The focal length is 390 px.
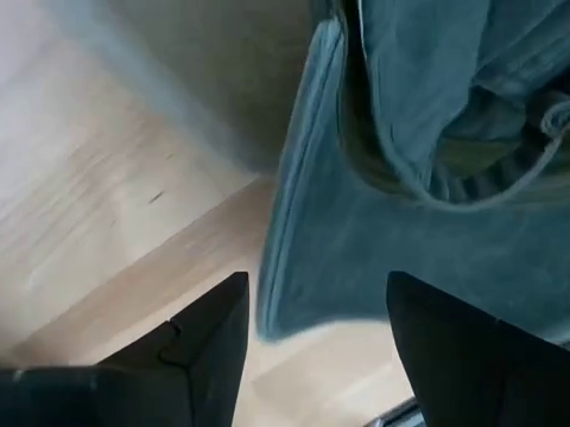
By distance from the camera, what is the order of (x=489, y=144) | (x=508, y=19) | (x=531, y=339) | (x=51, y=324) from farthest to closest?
(x=51, y=324)
(x=489, y=144)
(x=508, y=19)
(x=531, y=339)

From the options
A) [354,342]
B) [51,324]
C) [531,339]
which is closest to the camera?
[531,339]

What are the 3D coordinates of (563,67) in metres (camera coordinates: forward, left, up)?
(0.119, -0.086, 0.045)

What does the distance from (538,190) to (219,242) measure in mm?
127

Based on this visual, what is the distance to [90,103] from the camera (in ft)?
0.41

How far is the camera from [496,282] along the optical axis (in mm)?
166

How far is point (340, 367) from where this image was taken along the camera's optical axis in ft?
0.70

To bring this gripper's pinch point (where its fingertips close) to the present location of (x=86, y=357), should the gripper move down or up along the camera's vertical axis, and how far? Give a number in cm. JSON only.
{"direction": "down", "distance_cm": 4.6}

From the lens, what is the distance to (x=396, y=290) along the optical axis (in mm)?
99

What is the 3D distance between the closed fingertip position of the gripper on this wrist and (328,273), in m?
0.04

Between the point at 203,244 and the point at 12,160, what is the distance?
7.3 centimetres

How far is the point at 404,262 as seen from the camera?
0.16m

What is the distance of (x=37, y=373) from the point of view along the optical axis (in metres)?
0.04

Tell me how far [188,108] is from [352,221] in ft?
0.23

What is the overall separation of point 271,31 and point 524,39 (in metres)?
0.08

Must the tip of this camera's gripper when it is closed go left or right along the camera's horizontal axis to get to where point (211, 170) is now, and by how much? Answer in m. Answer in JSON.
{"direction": "left", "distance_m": 0.036}

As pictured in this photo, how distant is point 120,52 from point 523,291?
0.596ft

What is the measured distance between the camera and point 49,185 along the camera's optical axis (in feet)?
0.44

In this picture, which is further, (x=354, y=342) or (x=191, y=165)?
(x=354, y=342)

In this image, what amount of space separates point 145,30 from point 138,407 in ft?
0.36

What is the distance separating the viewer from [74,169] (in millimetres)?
133

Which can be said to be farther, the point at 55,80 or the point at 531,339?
the point at 55,80

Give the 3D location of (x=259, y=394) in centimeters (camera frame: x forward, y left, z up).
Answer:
(20.9, 1.4, -9.9)

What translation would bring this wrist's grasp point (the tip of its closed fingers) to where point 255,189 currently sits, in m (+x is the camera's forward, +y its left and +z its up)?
(0.042, 0.020, 0.030)

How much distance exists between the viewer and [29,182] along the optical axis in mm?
132

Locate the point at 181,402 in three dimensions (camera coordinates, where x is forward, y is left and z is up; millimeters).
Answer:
(55, 15, -28)

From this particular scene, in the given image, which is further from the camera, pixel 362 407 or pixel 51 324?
pixel 362 407
